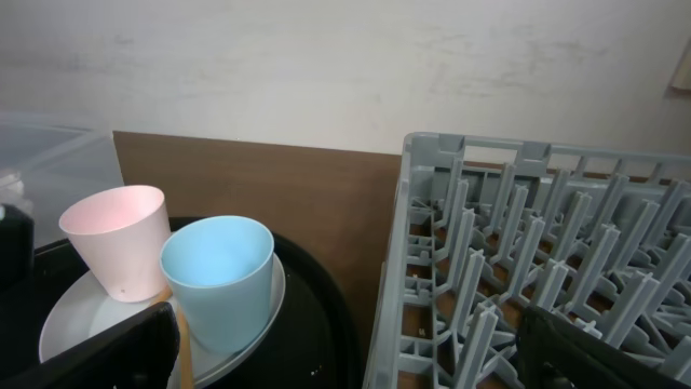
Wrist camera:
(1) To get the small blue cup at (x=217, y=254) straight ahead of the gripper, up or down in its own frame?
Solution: down
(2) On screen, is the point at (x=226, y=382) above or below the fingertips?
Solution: below
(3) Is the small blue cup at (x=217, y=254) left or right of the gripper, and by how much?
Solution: 10.0 cm left
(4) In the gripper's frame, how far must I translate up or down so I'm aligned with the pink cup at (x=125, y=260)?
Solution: 9.2 cm down
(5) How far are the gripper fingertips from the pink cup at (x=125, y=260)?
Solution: 25.1 cm
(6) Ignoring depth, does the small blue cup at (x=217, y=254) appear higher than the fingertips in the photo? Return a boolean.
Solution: true
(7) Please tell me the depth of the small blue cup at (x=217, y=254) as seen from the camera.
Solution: 27.8 cm
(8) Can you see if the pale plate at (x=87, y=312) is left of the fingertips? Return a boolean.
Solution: true
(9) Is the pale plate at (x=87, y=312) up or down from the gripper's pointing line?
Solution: down
